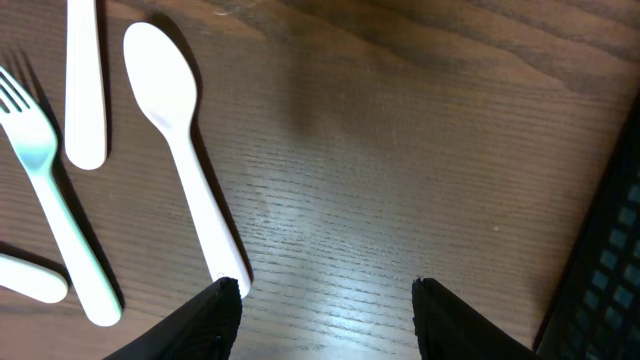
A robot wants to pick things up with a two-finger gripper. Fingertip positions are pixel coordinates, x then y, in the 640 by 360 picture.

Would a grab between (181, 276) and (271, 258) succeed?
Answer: No

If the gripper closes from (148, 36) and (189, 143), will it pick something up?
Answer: No

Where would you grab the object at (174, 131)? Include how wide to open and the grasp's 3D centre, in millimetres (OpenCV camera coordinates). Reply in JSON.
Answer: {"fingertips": [[129, 127], [227, 97]], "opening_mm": 58, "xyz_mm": [-79, -37, 176]}

